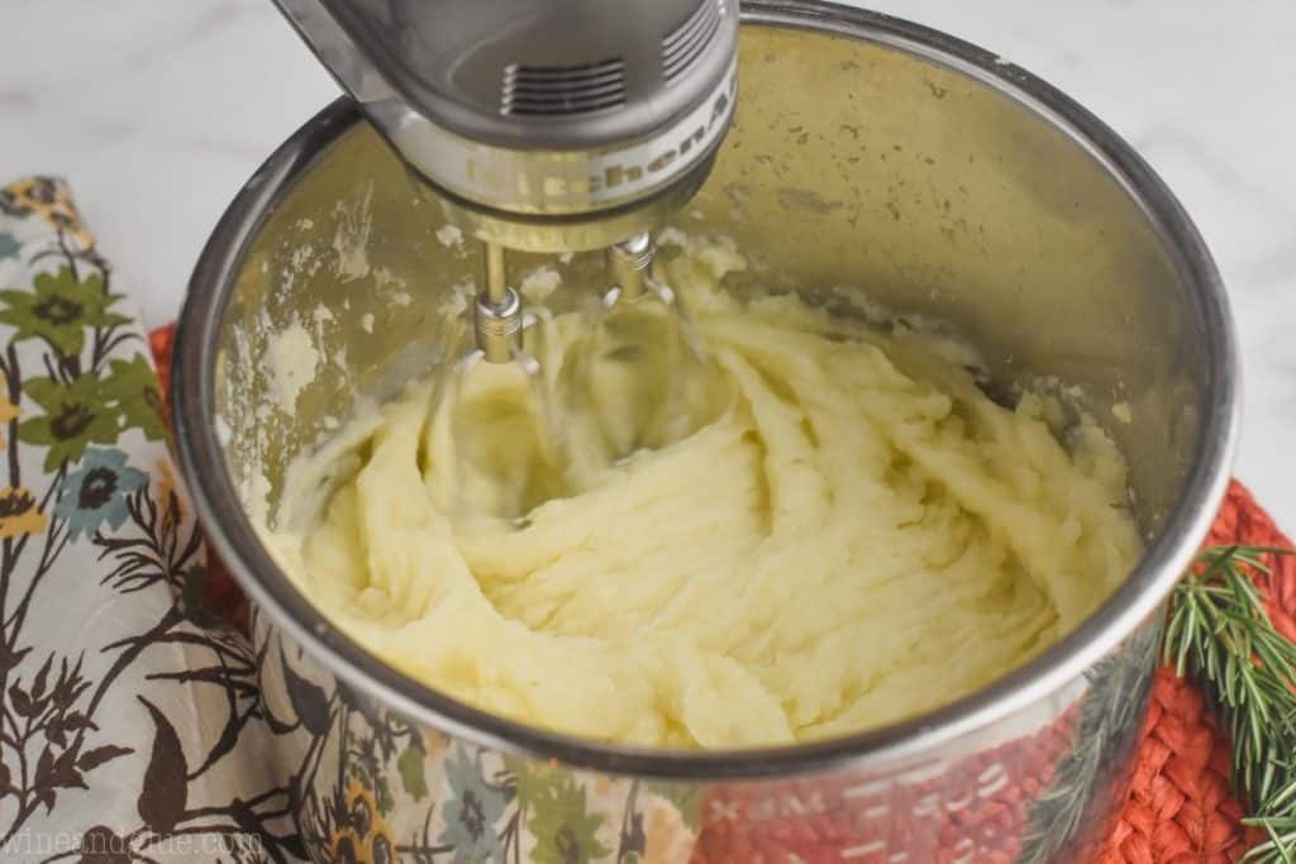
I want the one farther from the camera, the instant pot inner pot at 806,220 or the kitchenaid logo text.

the instant pot inner pot

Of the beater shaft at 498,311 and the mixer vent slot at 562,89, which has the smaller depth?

the mixer vent slot

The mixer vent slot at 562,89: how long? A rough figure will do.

2cm

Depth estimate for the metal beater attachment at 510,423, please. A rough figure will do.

70cm

